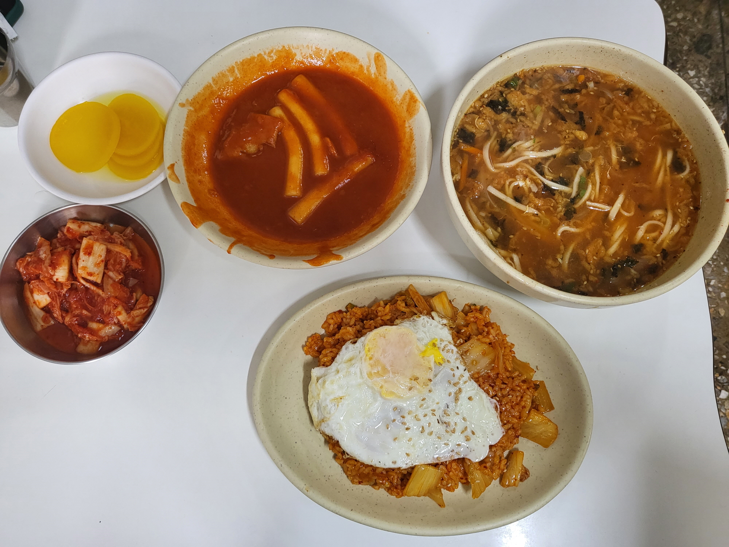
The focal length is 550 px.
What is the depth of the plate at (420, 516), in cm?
39.8
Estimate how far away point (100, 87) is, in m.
0.432
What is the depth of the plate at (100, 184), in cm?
45.0
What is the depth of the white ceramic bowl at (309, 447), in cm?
39.8
